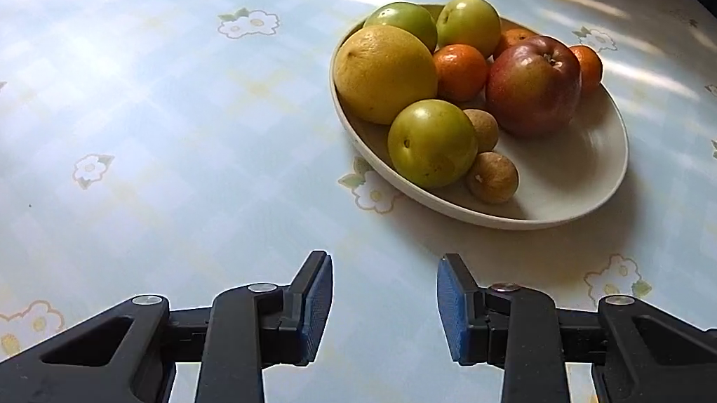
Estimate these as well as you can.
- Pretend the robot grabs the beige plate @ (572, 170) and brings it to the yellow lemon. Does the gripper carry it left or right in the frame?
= left
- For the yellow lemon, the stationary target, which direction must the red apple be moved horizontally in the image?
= left
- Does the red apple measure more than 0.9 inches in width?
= yep
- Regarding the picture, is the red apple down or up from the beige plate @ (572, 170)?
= up
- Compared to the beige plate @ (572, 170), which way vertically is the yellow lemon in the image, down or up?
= up
